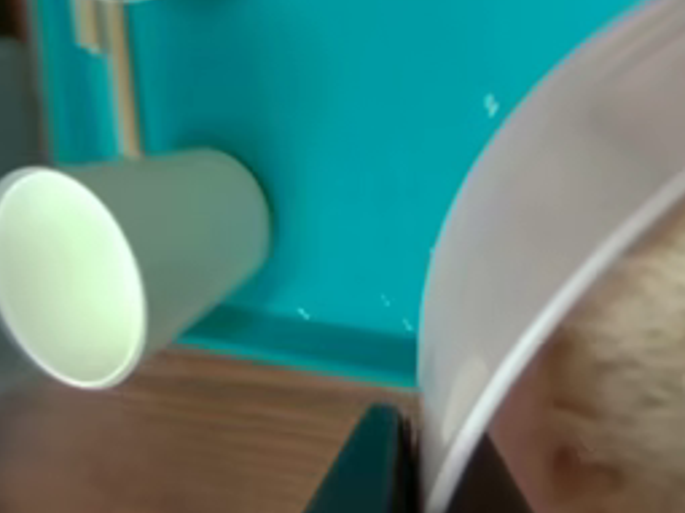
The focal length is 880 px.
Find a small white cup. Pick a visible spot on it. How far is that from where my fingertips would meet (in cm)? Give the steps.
Where the fingertips would meet: at (414, 456), depth ≈ 9.5 cm
Small white cup: at (122, 243), depth ≈ 28.0 cm
Ahead = object depth - fingertip depth = 28.0 - 9.5 = 18.5 cm
Right of the fingertips ≈ -9.4 cm
Down from the fingertips ≈ -0.1 cm
Distance = sqrt(ahead^2 + right^2 + down^2) = sqrt(18.5^2 + (-9.4)^2 + (-0.1)^2) = 20.8 cm
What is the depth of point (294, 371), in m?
0.371
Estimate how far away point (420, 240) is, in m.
0.326
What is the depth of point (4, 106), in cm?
39.9
